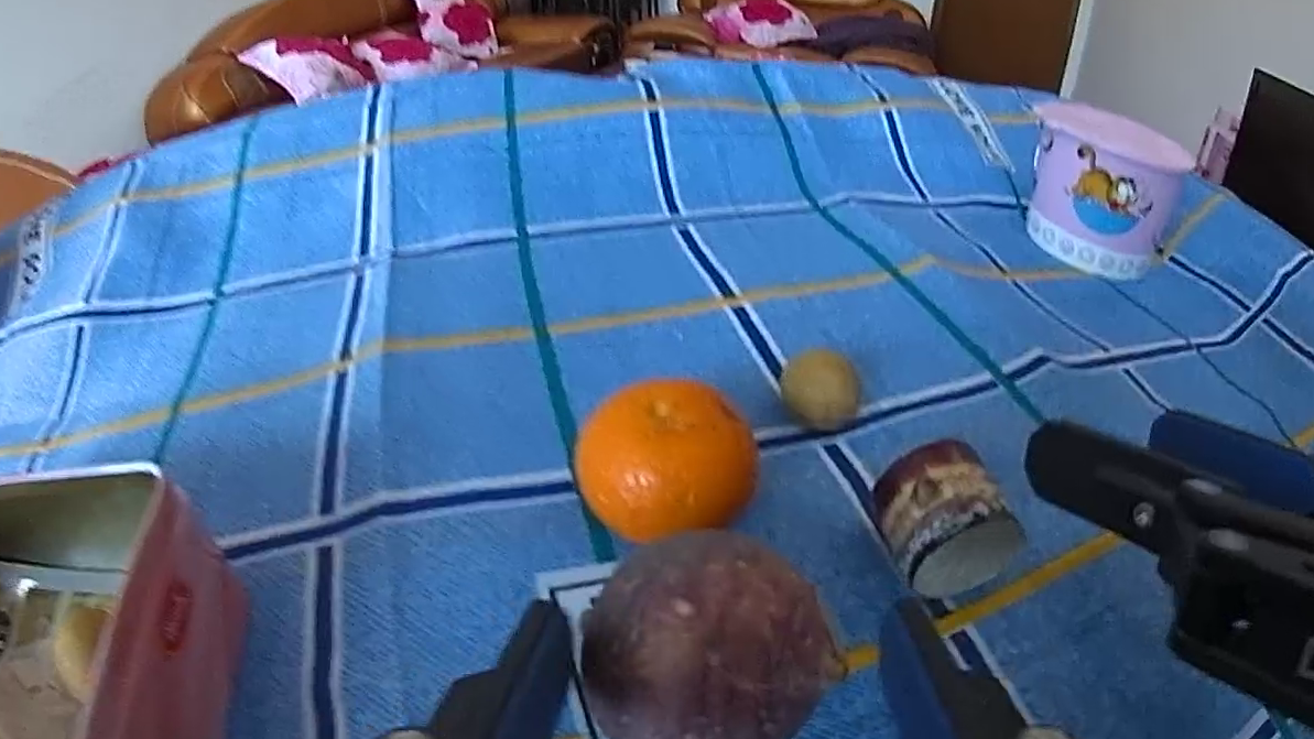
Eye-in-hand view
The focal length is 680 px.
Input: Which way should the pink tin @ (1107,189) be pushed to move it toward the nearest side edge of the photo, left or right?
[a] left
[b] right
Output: b
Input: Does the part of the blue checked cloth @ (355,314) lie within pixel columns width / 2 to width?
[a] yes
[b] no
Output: b
